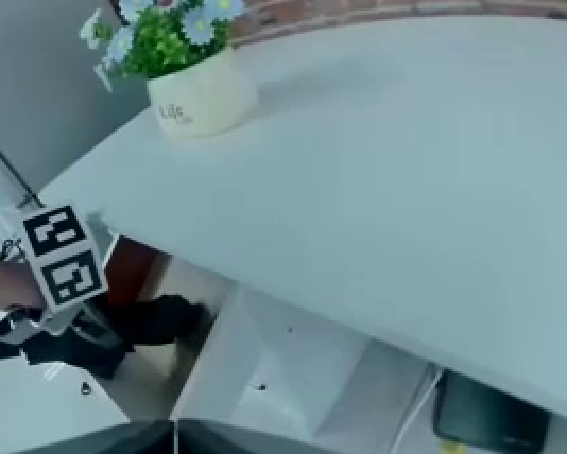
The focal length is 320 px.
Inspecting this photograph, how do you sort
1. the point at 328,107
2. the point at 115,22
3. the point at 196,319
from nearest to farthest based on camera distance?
the point at 328,107, the point at 196,319, the point at 115,22

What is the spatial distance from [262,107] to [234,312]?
238 millimetres

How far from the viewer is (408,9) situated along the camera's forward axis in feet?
1.772

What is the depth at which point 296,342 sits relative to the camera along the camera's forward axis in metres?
0.489

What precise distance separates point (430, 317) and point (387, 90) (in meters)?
0.253

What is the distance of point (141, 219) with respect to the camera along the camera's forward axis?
26.5 centimetres

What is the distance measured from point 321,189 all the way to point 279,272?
7.4 cm

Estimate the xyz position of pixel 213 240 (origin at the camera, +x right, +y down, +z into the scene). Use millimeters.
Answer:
(-48, 9, 220)

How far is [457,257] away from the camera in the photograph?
0.543 feet

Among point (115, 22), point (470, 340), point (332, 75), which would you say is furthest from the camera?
point (115, 22)

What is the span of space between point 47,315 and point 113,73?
28.4 centimetres

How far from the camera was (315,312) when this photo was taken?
16.2cm

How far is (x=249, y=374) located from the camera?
16.44 inches

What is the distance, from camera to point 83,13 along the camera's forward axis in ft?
2.096

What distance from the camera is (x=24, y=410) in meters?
0.918

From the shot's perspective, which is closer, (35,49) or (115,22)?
(35,49)

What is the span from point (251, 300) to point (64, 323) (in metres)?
0.213

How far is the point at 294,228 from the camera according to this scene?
209 millimetres

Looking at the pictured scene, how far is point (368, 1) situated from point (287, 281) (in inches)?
23.94

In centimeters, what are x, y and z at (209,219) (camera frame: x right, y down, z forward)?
(-5.5, -0.6, 23.9)

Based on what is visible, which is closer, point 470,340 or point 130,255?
point 470,340

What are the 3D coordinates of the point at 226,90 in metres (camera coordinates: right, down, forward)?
(-0.054, -0.146, 0.327)

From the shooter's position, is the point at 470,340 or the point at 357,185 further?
the point at 357,185
